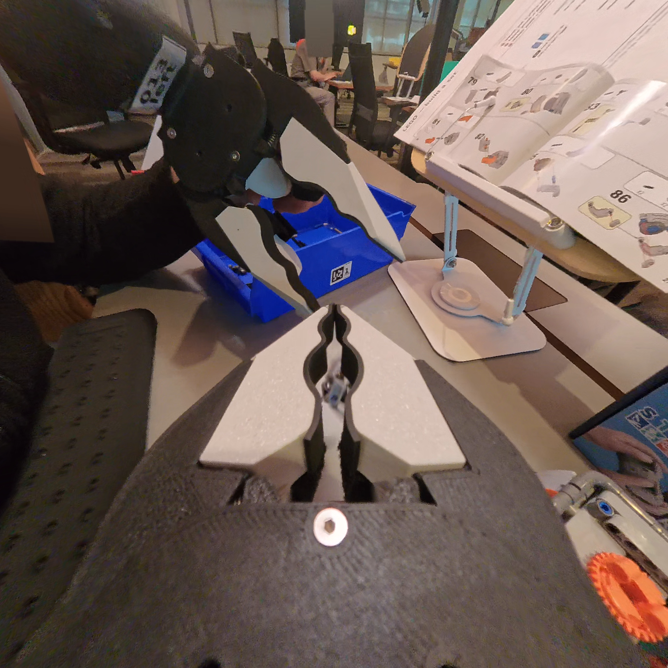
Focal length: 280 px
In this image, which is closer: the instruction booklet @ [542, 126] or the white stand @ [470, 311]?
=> The instruction booklet
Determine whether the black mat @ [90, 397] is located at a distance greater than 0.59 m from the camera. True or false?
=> False
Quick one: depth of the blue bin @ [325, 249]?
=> 0.36 m
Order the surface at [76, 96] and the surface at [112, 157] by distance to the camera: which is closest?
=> The surface at [76, 96]
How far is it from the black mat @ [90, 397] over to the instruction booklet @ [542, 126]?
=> 0.52 m
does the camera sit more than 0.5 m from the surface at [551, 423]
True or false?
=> False
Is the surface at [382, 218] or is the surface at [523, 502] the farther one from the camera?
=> The surface at [382, 218]
